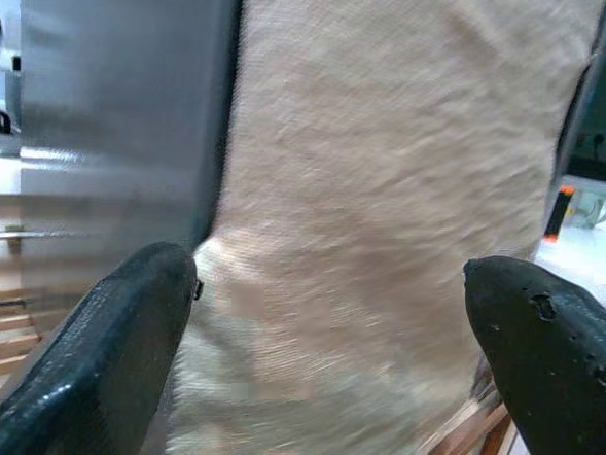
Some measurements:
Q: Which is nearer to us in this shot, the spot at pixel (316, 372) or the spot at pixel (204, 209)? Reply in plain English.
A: Should be the spot at pixel (204, 209).
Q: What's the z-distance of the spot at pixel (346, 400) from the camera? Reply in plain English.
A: Estimated at 22.4 centimetres.
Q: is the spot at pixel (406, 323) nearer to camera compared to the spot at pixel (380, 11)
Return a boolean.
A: False
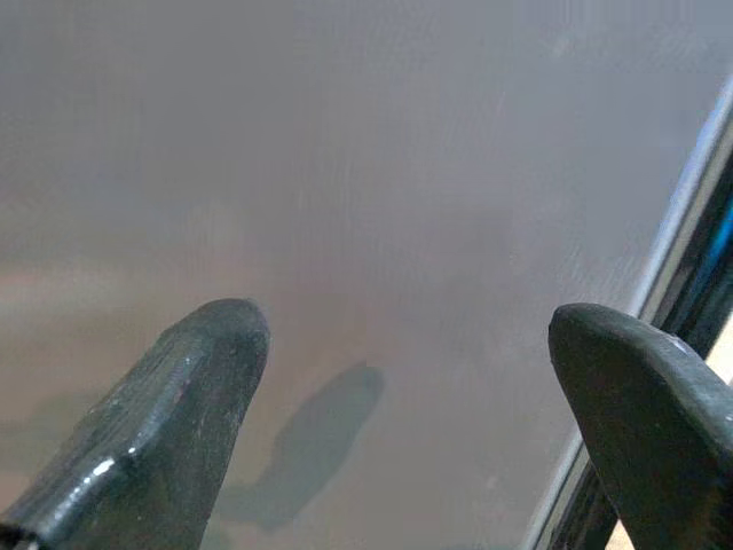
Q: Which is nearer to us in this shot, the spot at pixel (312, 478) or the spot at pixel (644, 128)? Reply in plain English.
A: Should be the spot at pixel (644, 128).
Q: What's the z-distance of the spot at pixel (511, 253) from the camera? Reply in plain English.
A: Estimated at 15.7 centimetres.
